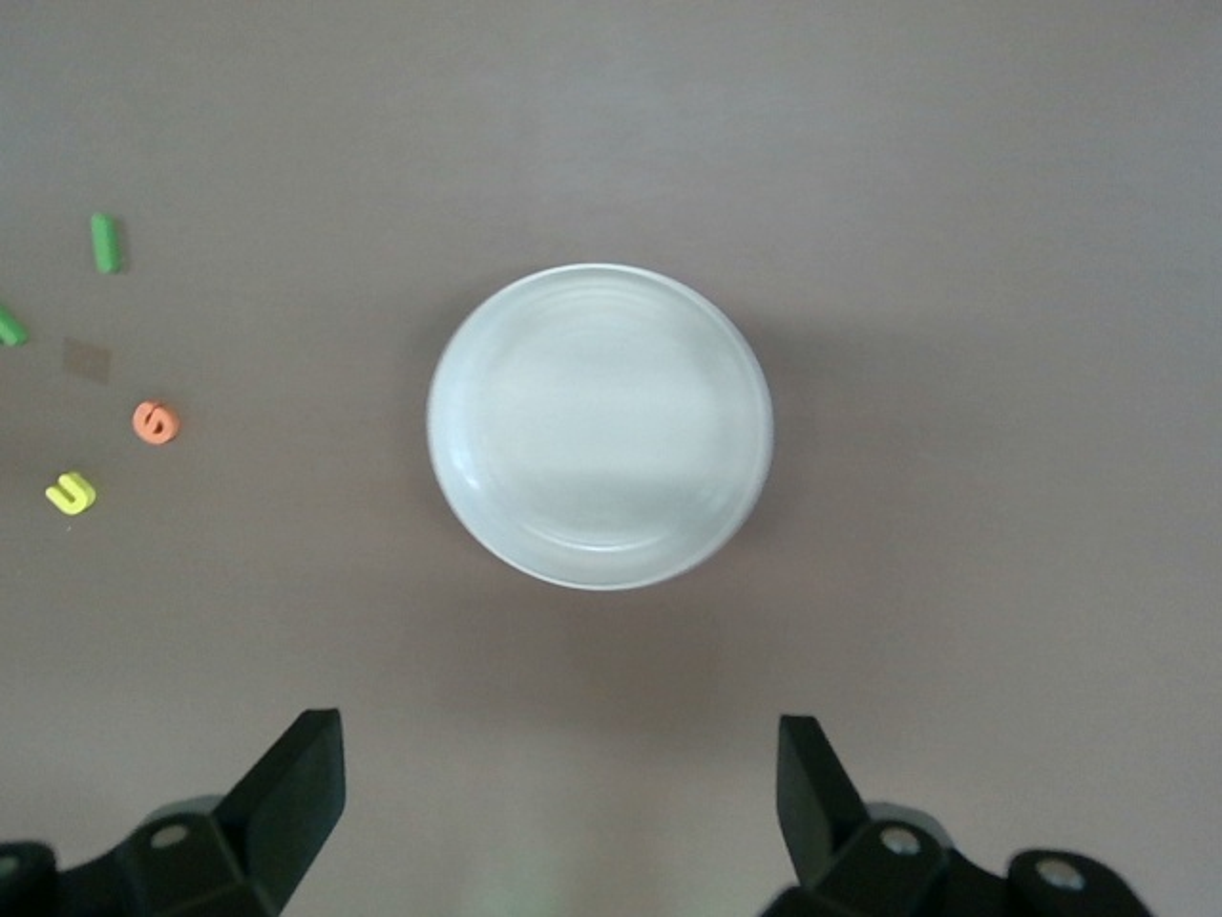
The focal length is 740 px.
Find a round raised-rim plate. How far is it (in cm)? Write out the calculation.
Pixel: (600, 409)
Endpoints: (428, 426), (770, 426)
Apparent span = 770 − 428 = 342 px
True span ≈ 20.1 cm
Depth = focal length × true span ÷ apparent span = 740 × 20.1 ÷ 342 = 43.5 cm
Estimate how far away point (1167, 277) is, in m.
0.41
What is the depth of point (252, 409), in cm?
46.6
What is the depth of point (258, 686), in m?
0.53
